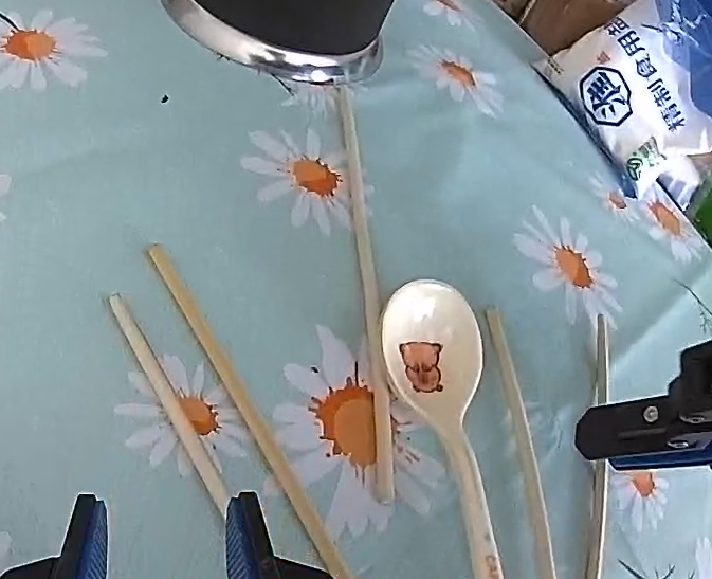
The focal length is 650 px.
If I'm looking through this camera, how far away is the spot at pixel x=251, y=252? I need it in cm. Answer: About 22.2 cm
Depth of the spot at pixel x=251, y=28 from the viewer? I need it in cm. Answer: About 28.3 cm
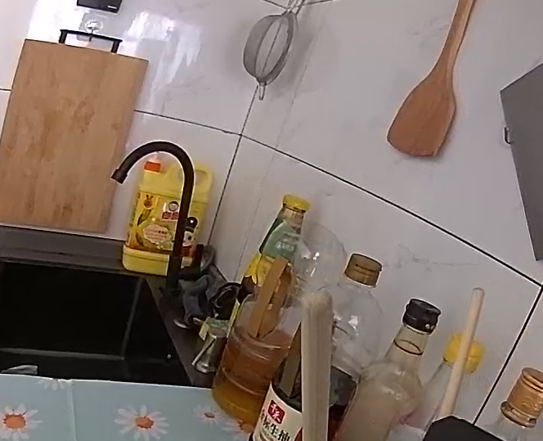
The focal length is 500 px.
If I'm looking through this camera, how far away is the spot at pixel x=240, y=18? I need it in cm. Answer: About 101.3 cm
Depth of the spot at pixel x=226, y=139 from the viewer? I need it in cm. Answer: About 109.0 cm
